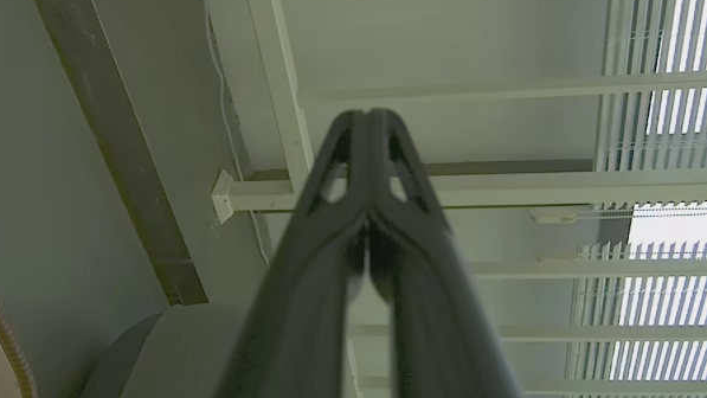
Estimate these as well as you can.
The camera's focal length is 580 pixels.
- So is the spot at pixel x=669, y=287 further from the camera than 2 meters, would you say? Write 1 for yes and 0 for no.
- 0
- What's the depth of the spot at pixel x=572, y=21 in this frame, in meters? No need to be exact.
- 1.01 meters.
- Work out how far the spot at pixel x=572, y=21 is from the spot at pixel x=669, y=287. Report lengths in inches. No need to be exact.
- 23 inches.
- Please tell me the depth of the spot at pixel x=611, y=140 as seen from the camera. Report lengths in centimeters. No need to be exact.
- 107 centimeters.
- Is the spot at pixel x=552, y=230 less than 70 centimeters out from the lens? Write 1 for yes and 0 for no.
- 0
